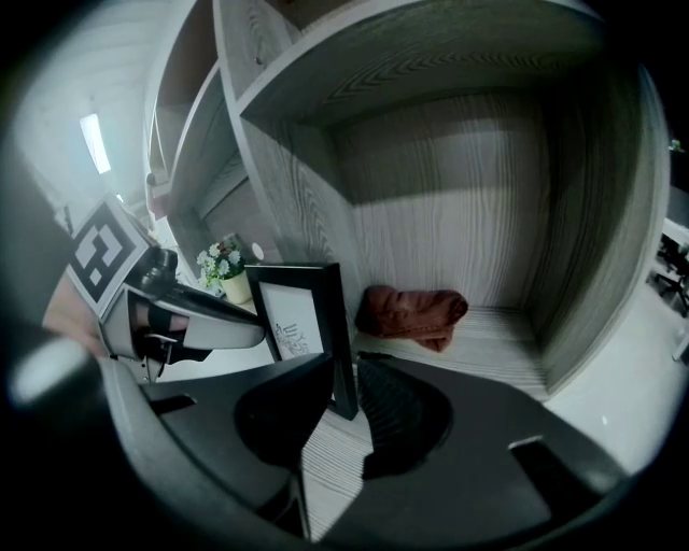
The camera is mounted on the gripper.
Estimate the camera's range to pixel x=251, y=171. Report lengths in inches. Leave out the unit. 3.8
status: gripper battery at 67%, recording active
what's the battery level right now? the gripper battery is at 67%.
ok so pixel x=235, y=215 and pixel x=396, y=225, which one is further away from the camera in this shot pixel x=235, y=215
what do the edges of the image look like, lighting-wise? the corners fade to black, like a round fisheye view.
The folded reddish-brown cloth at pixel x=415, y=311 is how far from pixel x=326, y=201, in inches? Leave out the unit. 6.9
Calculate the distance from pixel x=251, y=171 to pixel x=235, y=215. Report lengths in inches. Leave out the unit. 14.1
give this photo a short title gripper at a wooden shelf
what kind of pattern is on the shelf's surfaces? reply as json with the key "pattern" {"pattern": "wood grain"}
